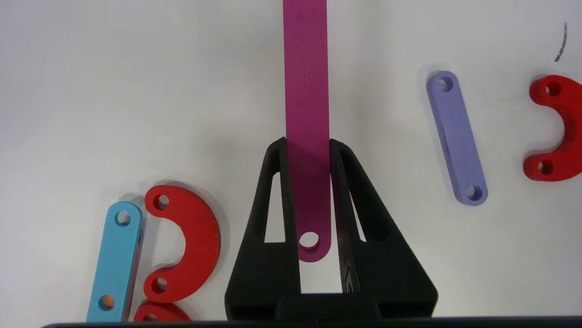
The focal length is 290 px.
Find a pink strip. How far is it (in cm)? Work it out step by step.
Location: (305, 90)
Edges: (285, 131), (328, 130)
Span in pixels = sqrt((328 - 285)^2 + (131 - 130)^2) = 43 px
True span: about 1.8 cm
Depth = focal length * true span / span in pixels = 290 * 1.8 / 43 = 12.1 cm
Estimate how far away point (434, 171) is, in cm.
19.3
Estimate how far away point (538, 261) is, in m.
0.196
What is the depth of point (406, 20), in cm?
19.4
